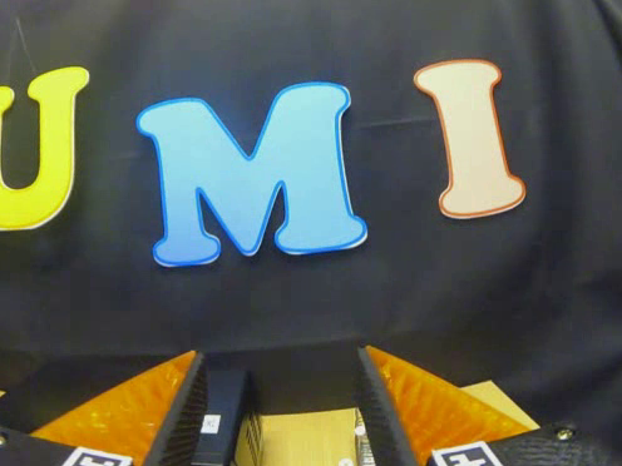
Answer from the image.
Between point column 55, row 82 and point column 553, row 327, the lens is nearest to point column 55, row 82.
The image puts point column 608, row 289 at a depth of 26 in.
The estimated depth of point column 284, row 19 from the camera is 23 in.
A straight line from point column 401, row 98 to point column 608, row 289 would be 24 in long.
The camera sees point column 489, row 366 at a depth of 27 in.
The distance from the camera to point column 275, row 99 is 23 in.
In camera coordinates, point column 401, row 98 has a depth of 24 in.
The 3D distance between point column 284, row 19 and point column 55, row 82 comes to 17 in.
